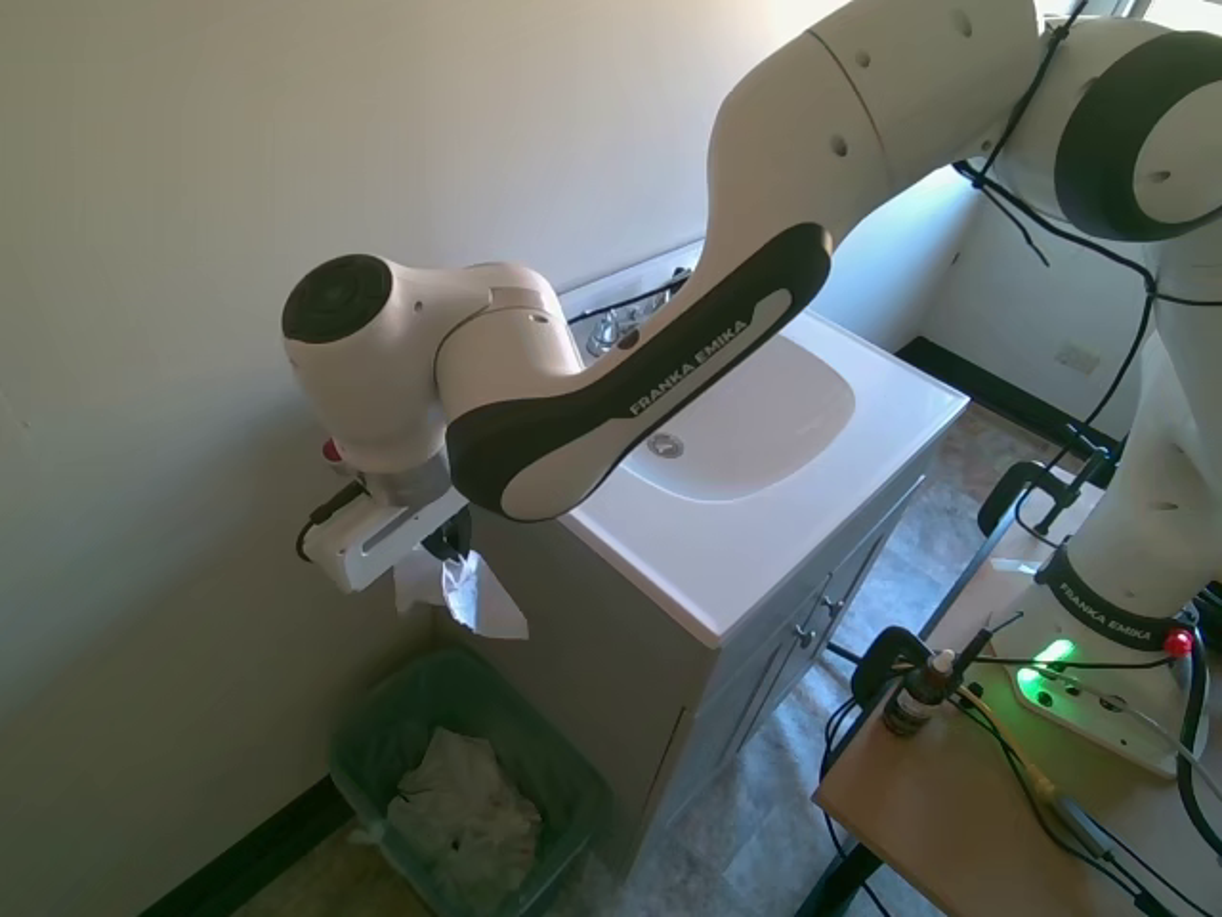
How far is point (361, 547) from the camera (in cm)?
57.9
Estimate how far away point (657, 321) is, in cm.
41.3
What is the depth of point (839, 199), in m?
0.41
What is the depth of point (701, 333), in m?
0.41
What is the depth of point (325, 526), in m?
0.55
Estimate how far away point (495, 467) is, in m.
0.42
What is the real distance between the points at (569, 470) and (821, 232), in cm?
19.3
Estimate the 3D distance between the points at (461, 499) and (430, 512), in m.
0.03
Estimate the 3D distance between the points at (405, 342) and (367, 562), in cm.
22.0
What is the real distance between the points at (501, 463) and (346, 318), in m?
0.12
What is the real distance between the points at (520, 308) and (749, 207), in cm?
15.4
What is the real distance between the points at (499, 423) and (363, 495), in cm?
19.5
